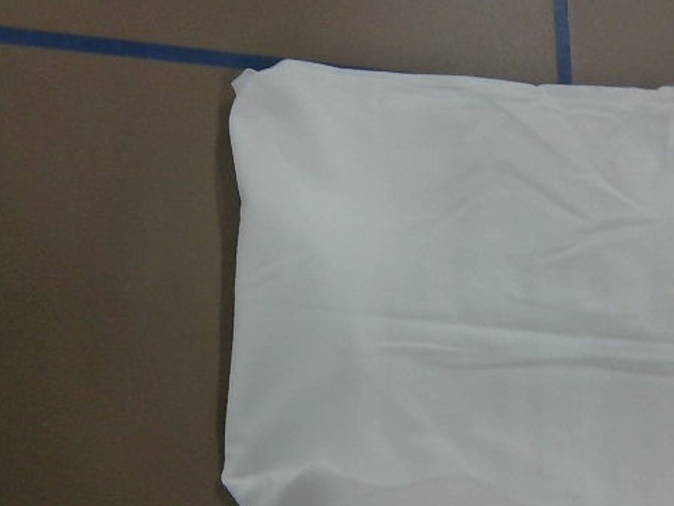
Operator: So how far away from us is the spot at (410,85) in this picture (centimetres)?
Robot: 39.9cm.
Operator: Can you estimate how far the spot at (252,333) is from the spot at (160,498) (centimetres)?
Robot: Straight line: 9.6cm.
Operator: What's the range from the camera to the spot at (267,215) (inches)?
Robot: Maybe 14.3in.
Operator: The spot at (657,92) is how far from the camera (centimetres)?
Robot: 42.4cm or so.
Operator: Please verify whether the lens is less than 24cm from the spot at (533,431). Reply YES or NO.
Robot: NO
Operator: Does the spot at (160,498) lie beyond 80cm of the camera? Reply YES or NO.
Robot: NO
